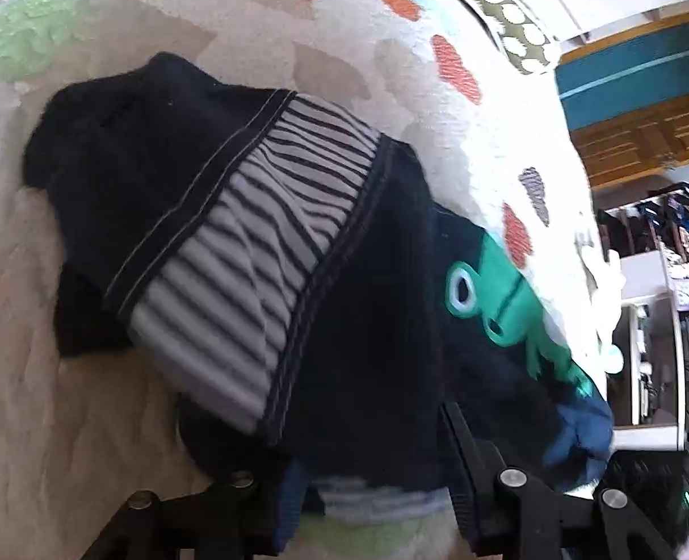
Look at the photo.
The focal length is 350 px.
**Question:** What is the distance between the camera and the surface at column 421, row 78?
**Answer:** approximately 257 mm

**Question:** Which one is closer up, the surface at column 145, row 222 or the surface at column 647, row 245?
**Answer:** the surface at column 145, row 222

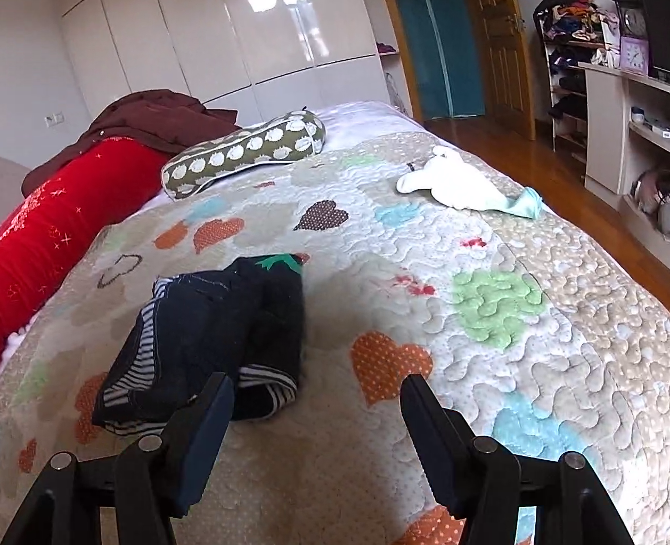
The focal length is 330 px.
**Question:** What is the distance between the camera and the surface at column 163, row 105?
**Answer:** approximately 913 mm

**Question:** Which one is closer up, the surface at column 215, row 283 or the surface at column 512, row 402?
**Answer:** the surface at column 512, row 402

